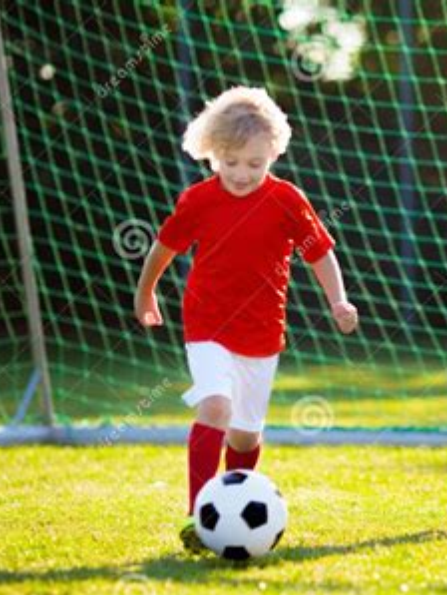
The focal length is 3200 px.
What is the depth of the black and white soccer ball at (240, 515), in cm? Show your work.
Endpoints: (192, 516), (288, 516)
Real size ≈ 24.8 cm
Size in pixels = 288 - 192 = 96 px
Distance from the camera = focal length * real size / size in pixels = 3200 * 24.8 / 96 = 826.7 cm
